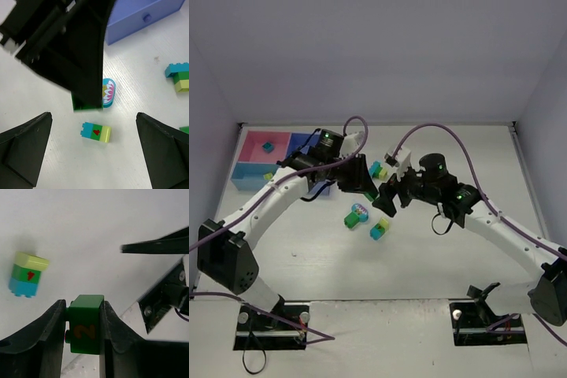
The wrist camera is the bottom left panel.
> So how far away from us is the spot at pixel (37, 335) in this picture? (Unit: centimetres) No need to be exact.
roughly 8 centimetres
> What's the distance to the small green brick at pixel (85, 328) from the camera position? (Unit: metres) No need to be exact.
roughly 0.13 metres
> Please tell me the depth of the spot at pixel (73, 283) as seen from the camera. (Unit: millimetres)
roughly 380 millimetres
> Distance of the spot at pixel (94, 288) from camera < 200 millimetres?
no
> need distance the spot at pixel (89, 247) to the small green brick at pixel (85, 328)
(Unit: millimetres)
roughly 271 millimetres
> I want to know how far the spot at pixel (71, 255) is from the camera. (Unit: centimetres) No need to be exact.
roughly 36 centimetres
